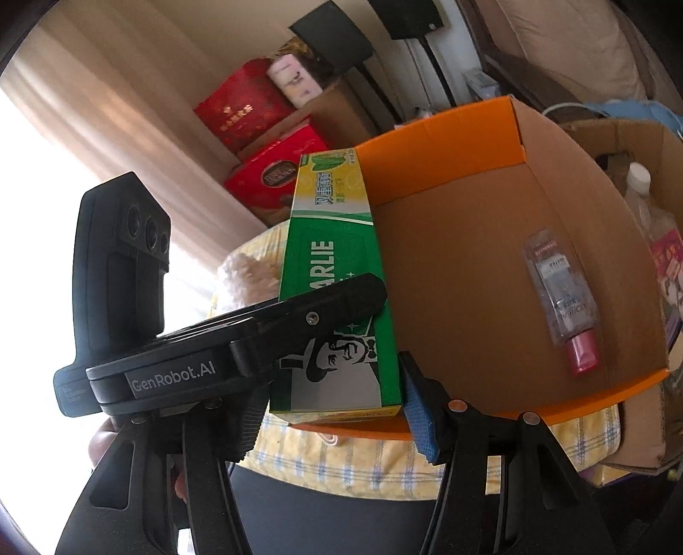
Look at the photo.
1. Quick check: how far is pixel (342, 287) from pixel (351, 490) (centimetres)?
Approx. 23.9 cm.
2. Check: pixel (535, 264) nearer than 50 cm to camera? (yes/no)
Yes.
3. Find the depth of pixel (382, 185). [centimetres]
Approx. 34.3 cm.
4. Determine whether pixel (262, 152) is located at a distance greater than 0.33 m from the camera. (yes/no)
Yes.
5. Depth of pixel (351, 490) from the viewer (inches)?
Approx. 8.3 in.
